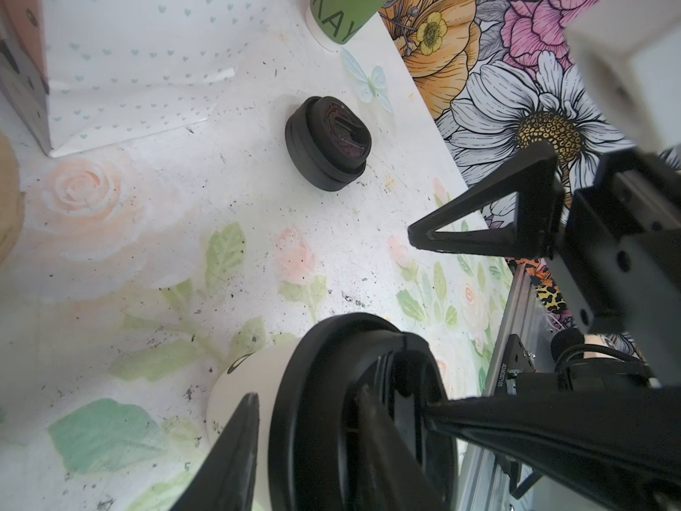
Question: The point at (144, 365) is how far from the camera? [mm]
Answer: 155 mm

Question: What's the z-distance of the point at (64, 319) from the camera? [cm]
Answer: 13.5 cm

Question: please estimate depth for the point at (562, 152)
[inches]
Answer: 22.1 in

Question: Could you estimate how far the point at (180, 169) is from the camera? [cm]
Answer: 19.8 cm

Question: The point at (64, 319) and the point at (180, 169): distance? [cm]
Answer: 11.3 cm

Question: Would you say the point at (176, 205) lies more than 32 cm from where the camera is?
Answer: no

